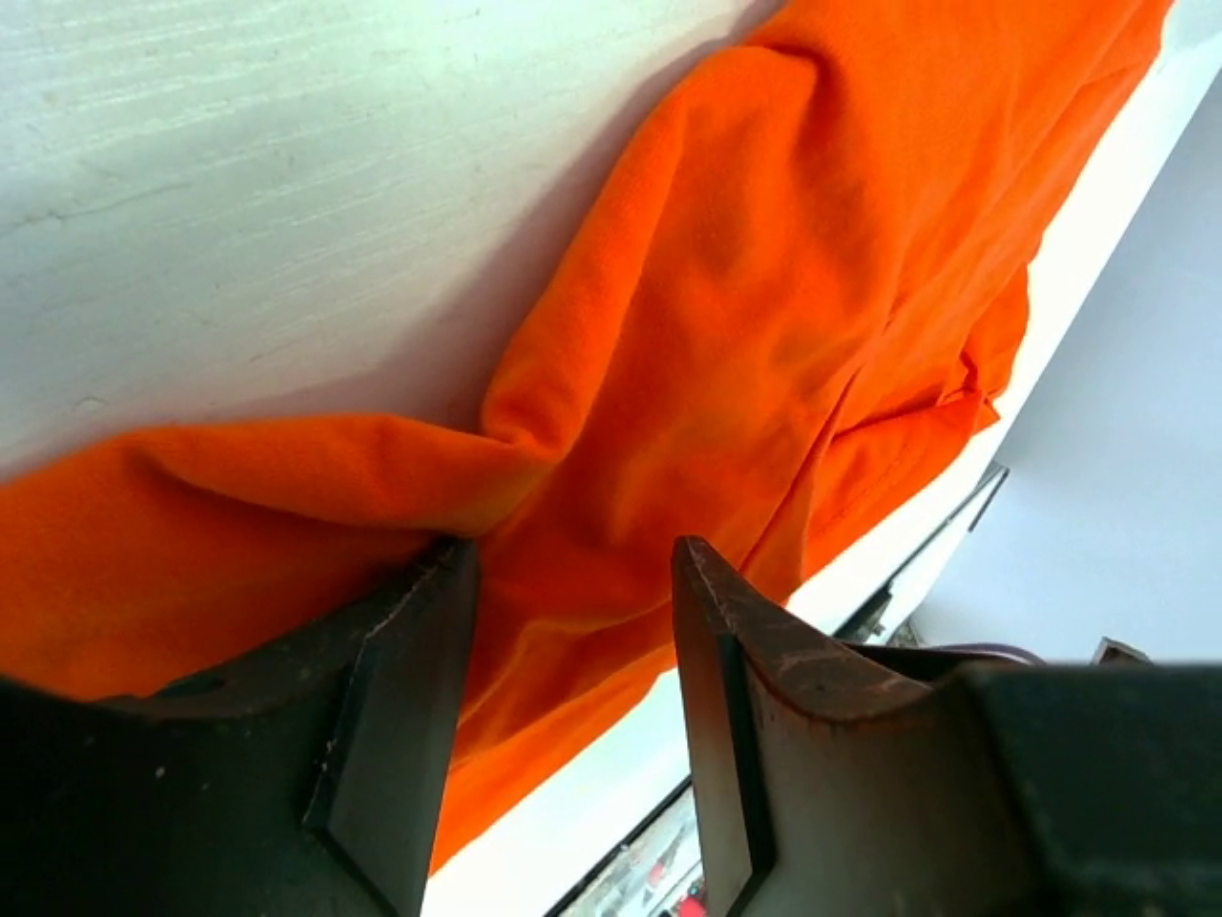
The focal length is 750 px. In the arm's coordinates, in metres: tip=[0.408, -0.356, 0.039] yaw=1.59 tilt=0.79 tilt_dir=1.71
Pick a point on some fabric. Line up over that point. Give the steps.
Fabric: at (774, 329)
Spot straight below the gripper: (551, 535)
Offset right in the image: about 0.056 m
Offset up in the image: about 0.026 m
Image right, in the arm's axes = (cos(yaw), sin(yaw)) = (cos(1.59), sin(1.59)) = (-0.019, 1.000)
Image up, in the arm's axes = (-sin(yaw), cos(yaw)) = (-1.000, -0.019)
Move = offset right * image right + offset up * image up = 0.056 * (-0.019, 1.000) + 0.026 * (-1.000, -0.019) = (-0.027, 0.056) m
New position = tip + move = (0.408, -0.356) + (-0.027, 0.056) = (0.381, -0.300) m
Length of the move = sqrt((-0.027)^2 + 0.056^2) = 0.062 m
Already lined up (within 0.02 m)? 0.062 >= 0.02, so no
